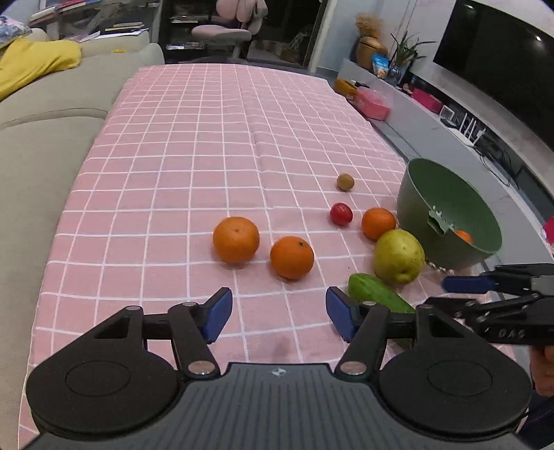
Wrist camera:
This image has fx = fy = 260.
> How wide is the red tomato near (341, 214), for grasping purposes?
31 millimeters
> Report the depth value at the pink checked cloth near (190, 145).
385 millimeters
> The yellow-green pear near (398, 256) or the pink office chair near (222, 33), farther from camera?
The pink office chair
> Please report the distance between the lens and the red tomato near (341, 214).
324 millimeters
